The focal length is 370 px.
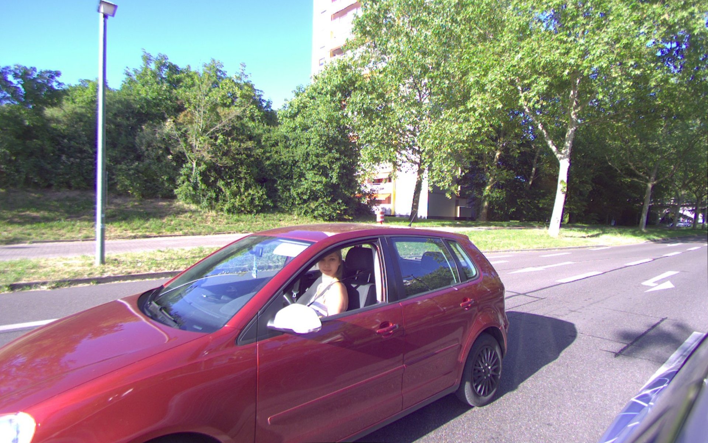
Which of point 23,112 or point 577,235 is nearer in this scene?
point 23,112

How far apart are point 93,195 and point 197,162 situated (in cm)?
500

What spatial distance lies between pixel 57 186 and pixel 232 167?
8.18 meters

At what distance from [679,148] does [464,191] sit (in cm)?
1950

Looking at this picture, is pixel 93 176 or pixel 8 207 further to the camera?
pixel 93 176

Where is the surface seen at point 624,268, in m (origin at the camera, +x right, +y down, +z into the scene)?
(8.51, 1.54, 11.29)

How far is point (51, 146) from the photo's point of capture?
17450mm

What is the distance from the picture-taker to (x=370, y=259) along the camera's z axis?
13.0 ft

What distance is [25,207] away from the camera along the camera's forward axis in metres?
15.5

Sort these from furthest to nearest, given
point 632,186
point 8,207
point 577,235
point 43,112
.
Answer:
point 632,186 → point 577,235 → point 43,112 → point 8,207

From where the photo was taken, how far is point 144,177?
1875 centimetres

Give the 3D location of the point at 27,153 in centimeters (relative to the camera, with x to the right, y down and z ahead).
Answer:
(-1480, -282, 1682)

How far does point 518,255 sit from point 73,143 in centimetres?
2113

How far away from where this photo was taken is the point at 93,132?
18669 mm

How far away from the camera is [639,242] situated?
923 inches

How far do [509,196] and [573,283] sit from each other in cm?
3142

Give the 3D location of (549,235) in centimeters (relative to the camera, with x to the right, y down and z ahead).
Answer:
(1168, 102, 2134)

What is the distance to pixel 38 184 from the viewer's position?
686 inches

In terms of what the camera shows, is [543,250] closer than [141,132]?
Yes

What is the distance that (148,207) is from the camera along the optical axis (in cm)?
1791

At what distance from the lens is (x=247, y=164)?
21.0 meters

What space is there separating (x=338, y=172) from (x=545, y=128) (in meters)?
13.0

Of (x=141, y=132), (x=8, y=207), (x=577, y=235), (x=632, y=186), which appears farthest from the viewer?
(x=632, y=186)
